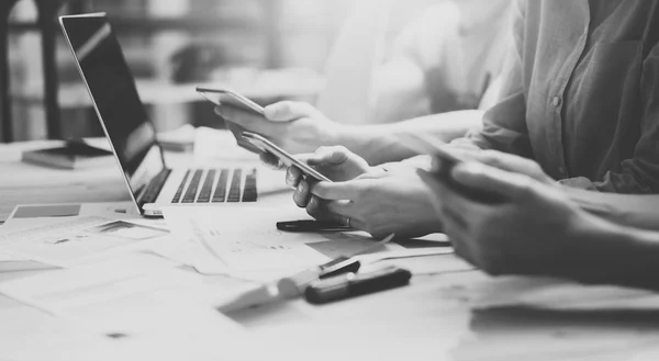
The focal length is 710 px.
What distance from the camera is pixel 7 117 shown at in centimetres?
214

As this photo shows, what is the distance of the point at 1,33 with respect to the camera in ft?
6.48

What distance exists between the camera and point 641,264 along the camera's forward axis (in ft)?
2.23

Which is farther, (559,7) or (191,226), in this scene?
(559,7)

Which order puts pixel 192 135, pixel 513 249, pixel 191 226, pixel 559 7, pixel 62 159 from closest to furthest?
pixel 513 249, pixel 191 226, pixel 559 7, pixel 62 159, pixel 192 135

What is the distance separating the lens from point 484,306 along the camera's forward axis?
72 centimetres

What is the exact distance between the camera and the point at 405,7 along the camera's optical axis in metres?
2.52

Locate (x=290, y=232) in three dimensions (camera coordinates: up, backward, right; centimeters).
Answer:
(-7, -100, -5)

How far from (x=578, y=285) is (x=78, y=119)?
2.86m

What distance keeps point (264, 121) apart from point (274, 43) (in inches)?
83.0

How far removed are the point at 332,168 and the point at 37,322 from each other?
0.56 m

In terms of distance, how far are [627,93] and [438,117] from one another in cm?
51

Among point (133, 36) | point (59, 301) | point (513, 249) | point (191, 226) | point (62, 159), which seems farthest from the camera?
point (133, 36)

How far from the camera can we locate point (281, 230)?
39.5 inches

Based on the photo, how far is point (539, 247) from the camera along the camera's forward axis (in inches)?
25.0

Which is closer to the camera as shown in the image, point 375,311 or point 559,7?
point 375,311

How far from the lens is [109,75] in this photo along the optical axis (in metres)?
1.25

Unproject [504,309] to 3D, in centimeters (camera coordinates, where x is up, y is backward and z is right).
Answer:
(-13, -71, 18)

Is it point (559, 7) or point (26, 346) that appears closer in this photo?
point (26, 346)

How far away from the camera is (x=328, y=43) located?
11.7 feet

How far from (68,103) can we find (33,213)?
2101 millimetres

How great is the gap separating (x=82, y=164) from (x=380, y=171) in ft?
2.42

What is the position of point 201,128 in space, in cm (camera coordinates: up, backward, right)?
(14, -188, -34)
